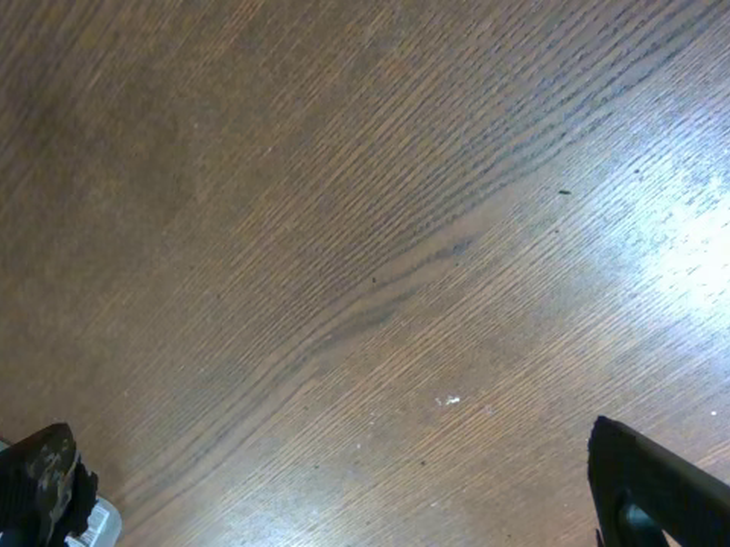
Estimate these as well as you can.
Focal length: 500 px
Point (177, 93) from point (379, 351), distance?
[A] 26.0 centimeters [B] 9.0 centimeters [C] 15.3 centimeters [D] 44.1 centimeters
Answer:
C
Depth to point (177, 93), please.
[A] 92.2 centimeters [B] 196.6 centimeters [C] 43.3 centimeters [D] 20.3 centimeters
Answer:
D
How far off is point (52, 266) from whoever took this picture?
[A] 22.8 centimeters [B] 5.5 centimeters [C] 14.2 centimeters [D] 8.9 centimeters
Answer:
A
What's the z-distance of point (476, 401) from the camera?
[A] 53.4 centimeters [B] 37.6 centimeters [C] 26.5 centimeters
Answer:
C
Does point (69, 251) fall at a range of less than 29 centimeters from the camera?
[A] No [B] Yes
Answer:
B
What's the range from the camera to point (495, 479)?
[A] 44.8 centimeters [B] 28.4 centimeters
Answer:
B
